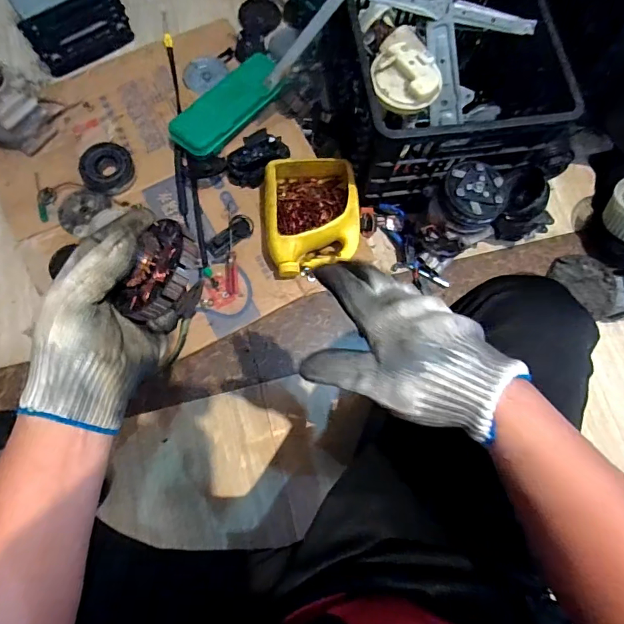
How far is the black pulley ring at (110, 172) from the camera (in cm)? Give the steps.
Opposite edges: (78, 169), (135, 169)
Real size ≈ 11.8 cm
Size in the image = 135 - 78 = 57 px
Focal length ≈ 430 px
Depth = focal length * real size / size in the image = 430 * 11.8 / 57 = 89.0 cm
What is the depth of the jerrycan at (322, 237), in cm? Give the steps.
Opposite edges: (295, 160), (295, 277)
Real size ≈ 23.1 cm
Size in the image = 277 - 160 = 117 px
Depth = focal length * real size / size in the image = 430 * 23.1 / 117 = 84.9 cm
